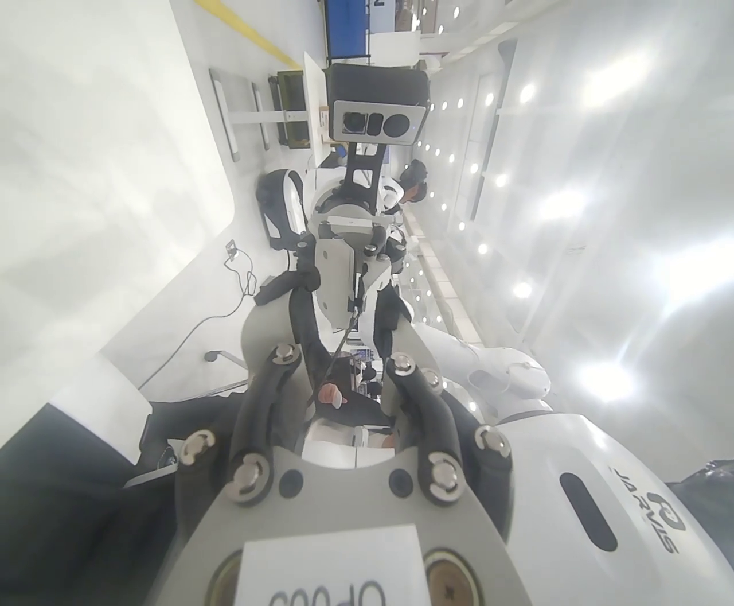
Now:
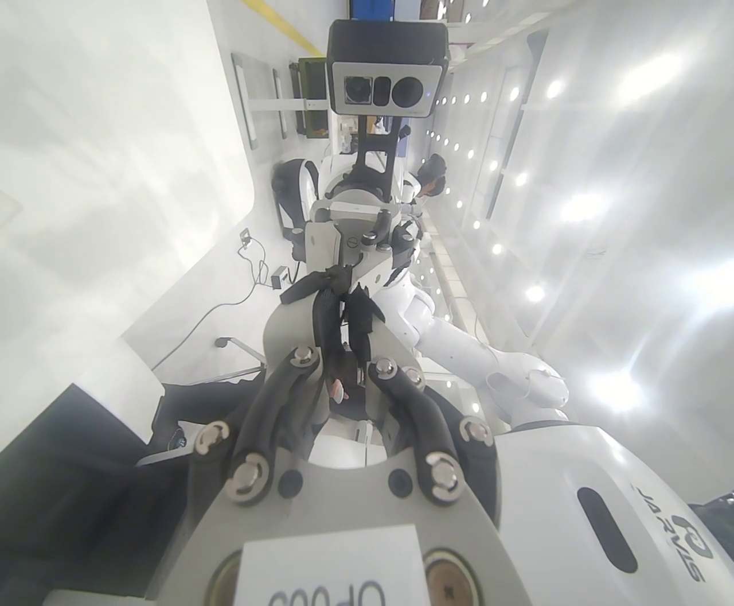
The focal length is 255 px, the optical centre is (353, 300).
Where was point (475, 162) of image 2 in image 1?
[456, 166]
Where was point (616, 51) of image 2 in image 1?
[581, 57]
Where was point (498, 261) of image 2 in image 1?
[485, 261]
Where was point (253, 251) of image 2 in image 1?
[240, 262]
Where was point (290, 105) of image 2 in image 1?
[271, 118]
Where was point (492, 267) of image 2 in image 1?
[479, 266]
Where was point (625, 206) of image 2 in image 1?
[601, 202]
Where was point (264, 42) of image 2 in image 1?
[242, 57]
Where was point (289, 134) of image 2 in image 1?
[272, 145]
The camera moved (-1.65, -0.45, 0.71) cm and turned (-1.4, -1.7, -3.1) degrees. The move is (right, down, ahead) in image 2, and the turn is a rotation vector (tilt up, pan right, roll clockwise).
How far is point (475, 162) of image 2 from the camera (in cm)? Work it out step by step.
Same point in image 1: (456, 166)
Lens distortion: small
Corrected for the turn = (456, 166) rotated by (1.4, 1.7, 3.1) degrees = (474, 162)
Shift in x = 474 - 475 = -1 px, too small to triangulate
Depth by eye: about 594.4 cm
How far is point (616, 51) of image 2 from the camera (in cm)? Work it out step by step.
Same point in image 1: (581, 57)
Lens distortion: small
Corrected for the turn = (581, 57) rotated by (1.4, 1.7, 3.1) degrees = (615, 51)
Shift in x = 615 - 616 = -1 px, too small to triangulate
Depth by eye: about 327.2 cm
